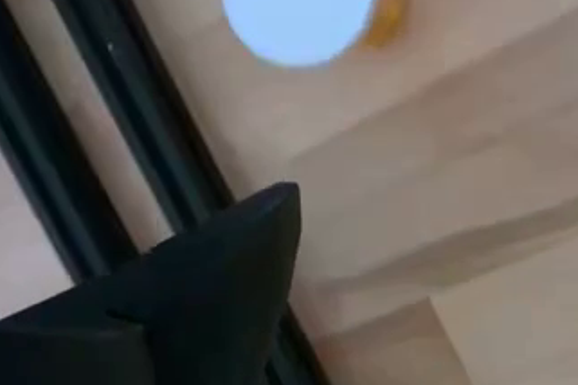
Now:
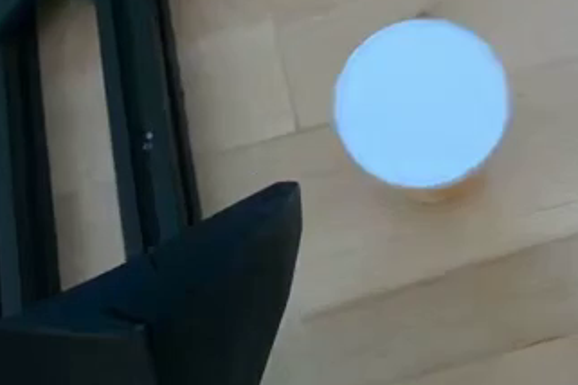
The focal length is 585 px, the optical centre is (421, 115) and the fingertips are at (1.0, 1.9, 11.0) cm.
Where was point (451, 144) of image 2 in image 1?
[330, 18]
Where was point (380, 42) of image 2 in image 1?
out of view
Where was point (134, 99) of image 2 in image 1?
[86, 16]
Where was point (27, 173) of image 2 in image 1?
[31, 98]
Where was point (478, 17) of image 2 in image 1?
out of view
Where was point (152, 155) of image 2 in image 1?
[119, 64]
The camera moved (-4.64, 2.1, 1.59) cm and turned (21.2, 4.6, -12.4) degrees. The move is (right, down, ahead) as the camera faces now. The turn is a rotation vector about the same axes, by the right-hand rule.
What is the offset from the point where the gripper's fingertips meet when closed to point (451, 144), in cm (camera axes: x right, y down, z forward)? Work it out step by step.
In image 1: (330, 18)
Lens distortion: small
Corrected for the turn = (330, 18) rotated by (-21.2, -4.6, 12.4) degrees = (281, 213)
Disparity in x = 281 - 451 = -170 px
Pixels from centre = 281 - 421 = -140 px
Depth = (focal length × move right - pixels from centre × move ahead) / disparity = (585 × (-4.64) - (-140) × 1.59) / (-170) = (-2714.4 - (-222.6)) / (-170) = -2491.8 / (-170) = 14.7 cm
Right of the camera = (x - centre x) × depth / focal length = (451 - 421) × 14.7 / 585 = 0.8 cm
Down from the camera = (y - centre y) × depth / focal length = (144 - 115) × 14.7 / 585 = 0.7 cm
From the fingertips = (right, down, depth) - fingertips = (0.8, 0.7, 14.7) - (1.0, 1.9, 11.0) = (-0.2, -1.2, 3.7) cm
If I closed now, would that point be between the fingertips? no
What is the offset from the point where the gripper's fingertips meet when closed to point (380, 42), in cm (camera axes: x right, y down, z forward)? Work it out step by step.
In image 1: out of view, so can't triangulate
Estimated depth ≈ 15.6 cm
Right of the camera = (x - centre x) × depth / focal length = (380 - 421) × 15.6 / 585 = -1.1 cm
Down from the camera = (y - centre y) × depth / focal length = (42 - 115) × 15.6 / 585 = -1.9 cm
From the fingertips = (right, down, depth) - fingertips = (-1.1, -1.9, 15.6) - (1.0, 1.9, 11.0) = (-2.1, -3.8, 4.6) cm
If I closed now, would that point be between the fingertips? no
